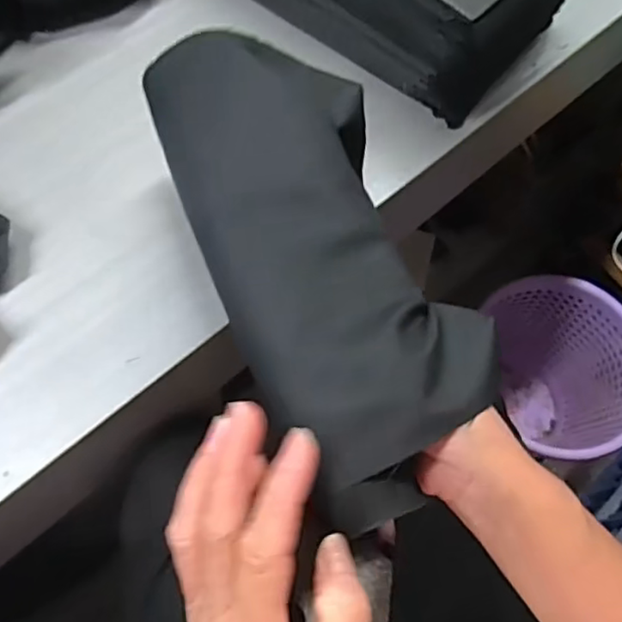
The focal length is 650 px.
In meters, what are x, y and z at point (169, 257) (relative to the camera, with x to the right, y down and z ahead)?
(-0.106, -0.040, 0.487)

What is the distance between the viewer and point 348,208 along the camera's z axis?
1.259 ft

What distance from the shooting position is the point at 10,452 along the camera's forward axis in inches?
16.60

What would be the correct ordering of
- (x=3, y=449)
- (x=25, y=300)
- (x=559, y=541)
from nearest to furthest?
(x=559, y=541) < (x=3, y=449) < (x=25, y=300)

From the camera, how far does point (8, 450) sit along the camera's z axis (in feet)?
1.38

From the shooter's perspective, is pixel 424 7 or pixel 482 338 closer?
pixel 482 338

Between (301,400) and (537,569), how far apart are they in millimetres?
153

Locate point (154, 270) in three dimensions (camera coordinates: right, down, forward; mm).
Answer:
(-117, -30, 483)

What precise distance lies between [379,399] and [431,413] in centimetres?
2.8

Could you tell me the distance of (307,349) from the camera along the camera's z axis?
339 mm

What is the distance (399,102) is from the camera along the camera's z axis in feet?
1.76

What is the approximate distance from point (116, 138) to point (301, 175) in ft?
0.70

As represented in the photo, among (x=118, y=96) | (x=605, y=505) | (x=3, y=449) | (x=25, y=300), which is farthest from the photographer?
(x=605, y=505)

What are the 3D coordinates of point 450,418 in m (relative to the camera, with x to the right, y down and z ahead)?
(0.072, 0.055, 0.332)

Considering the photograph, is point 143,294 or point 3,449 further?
point 143,294

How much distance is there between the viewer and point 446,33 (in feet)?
1.50

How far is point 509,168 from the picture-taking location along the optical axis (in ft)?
3.40

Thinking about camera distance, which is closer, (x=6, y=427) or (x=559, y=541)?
(x=559, y=541)

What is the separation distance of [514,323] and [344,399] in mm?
804

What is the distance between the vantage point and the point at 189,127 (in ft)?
1.30

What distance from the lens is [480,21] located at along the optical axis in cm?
44.3

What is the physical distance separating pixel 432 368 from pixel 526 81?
13.16 inches

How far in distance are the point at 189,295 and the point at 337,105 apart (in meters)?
0.17
